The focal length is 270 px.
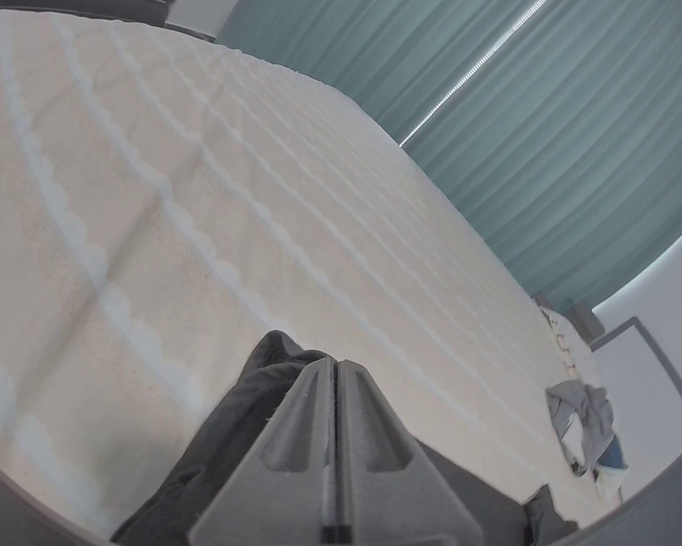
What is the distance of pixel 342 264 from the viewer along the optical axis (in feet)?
0.976

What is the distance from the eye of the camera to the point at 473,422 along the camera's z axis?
29.7cm

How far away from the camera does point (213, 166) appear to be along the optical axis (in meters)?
0.235

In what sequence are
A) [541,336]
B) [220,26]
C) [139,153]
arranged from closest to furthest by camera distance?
[139,153] < [541,336] < [220,26]

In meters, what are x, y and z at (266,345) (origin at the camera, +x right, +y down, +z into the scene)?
(-0.050, 0.050, 0.177)

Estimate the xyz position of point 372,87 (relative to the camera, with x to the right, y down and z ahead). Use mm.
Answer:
(194, -1087, 1354)

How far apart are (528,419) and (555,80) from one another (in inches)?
63.58

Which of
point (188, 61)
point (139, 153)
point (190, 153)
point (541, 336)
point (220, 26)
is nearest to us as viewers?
point (139, 153)

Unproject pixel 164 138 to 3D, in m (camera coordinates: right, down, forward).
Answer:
(-0.168, -0.121, 0.204)

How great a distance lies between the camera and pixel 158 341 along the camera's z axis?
135 millimetres

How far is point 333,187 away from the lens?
15.58 inches

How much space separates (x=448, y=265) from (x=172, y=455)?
0.562 metres

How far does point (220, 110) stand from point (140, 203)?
0.702ft

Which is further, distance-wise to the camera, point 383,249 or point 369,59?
point 369,59

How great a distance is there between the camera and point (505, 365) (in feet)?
1.560

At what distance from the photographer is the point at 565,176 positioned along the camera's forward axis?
3.944 ft

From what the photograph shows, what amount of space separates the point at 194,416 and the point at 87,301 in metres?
0.084

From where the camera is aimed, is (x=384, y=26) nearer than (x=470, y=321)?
No

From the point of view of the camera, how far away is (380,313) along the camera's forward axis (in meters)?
0.298

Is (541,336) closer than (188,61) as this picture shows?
No

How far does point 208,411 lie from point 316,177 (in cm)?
32.5

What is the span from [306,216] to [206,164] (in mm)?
123

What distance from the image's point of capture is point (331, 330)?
23.4 centimetres
